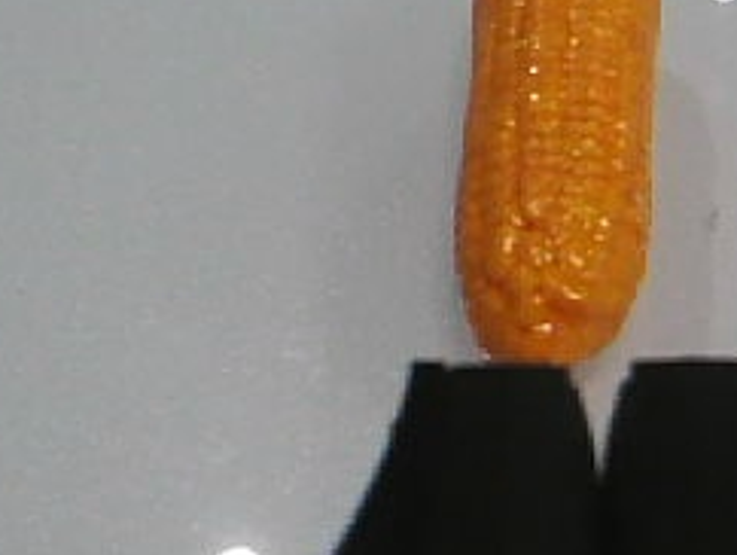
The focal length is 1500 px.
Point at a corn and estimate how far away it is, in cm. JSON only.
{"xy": [549, 233], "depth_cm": 27.8}
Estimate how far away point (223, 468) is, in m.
0.283
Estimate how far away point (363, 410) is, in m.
0.292
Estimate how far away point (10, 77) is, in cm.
37.4
